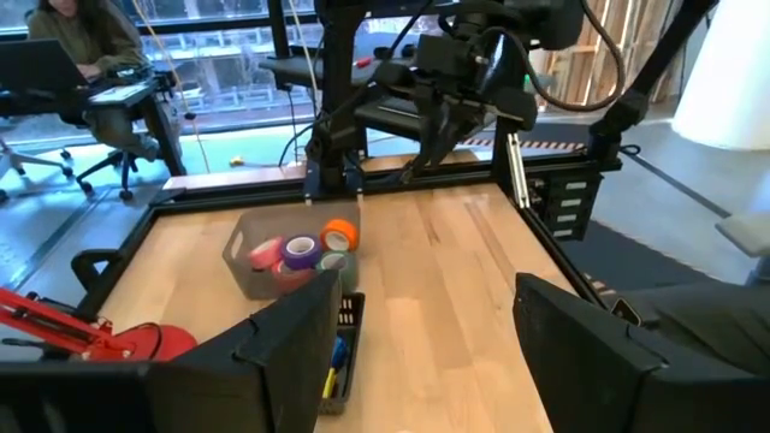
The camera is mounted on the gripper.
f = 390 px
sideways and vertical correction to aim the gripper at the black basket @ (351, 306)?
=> 61 mm to the left, 232 mm down
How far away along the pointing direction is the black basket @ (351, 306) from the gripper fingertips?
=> 357 mm
